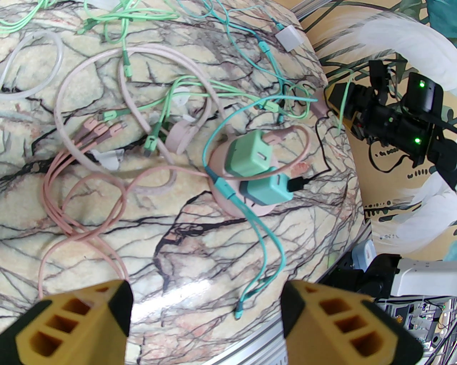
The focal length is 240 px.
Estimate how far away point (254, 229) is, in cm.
30.6
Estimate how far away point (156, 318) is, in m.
0.209
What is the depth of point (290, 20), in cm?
56.1
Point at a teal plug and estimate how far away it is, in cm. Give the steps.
Location: (266, 191)
Edges: (244, 196), (287, 186)
Apparent size = sqrt((287 - 244)^2 + (196 - 186)^2) = 44 px
Real size: about 4.7 cm
Distance from the camera = focal length * real size / apparent size = 240 * 4.7 / 44 = 25.6 cm
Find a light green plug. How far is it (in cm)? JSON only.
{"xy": [249, 157], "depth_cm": 22.4}
